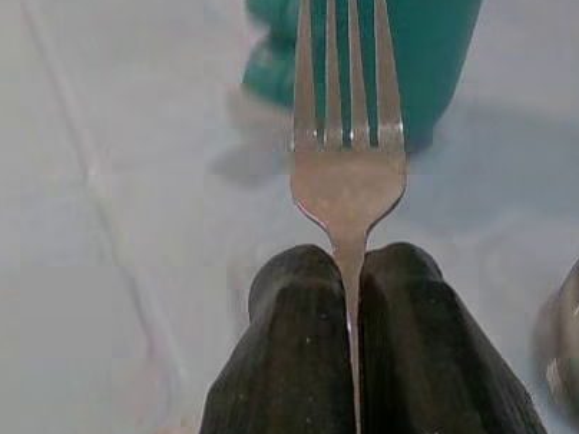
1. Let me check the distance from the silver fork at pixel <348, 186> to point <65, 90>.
It comes to 7.3 in.
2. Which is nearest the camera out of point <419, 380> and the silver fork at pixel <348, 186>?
Point <419, 380> is in front.
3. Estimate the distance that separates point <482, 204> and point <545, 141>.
~2.5 in
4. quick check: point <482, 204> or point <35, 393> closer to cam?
Point <35, 393> is the nearer one.
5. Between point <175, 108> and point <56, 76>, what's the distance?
I'd say 2.5 in.
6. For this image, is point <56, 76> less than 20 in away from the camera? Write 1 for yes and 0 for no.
1
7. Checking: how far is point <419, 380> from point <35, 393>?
Straight line: 4.4 in.
